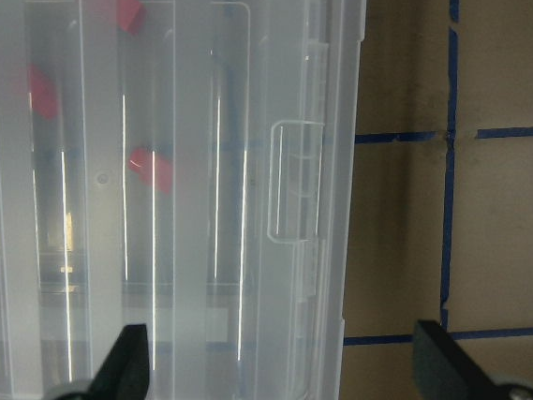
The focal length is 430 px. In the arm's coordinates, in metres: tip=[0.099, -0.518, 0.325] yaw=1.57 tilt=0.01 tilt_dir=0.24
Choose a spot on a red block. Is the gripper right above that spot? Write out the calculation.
Red block: pixel (155, 160)
Going straight down, the gripper lands at: (262, 233)
Offset right in the picture ≈ -0.076 m
Offset up in the picture ≈ 0.055 m
Picture right, in the arm's axes = (cos(yaw), sin(yaw)) = (cos(1.57), sin(1.57)) = (0.001, 1.000)
Picture up, in the arm's axes = (-sin(yaw), cos(yaw)) = (-1.000, 0.001)
Move = offset right × picture right + offset up × picture up = -0.076 × (0.001, 1.000) + 0.055 × (-1.000, 0.001) = (-0.055, -0.076) m
Goal = tip + move = (0.099, -0.518) + (-0.055, -0.076) = (0.044, -0.594) m
Distance to move = √((-0.055)² + (-0.076)²) = 0.094 m
Lined up (within 0.02 m)? 0.094 ≥ 0.02, so no
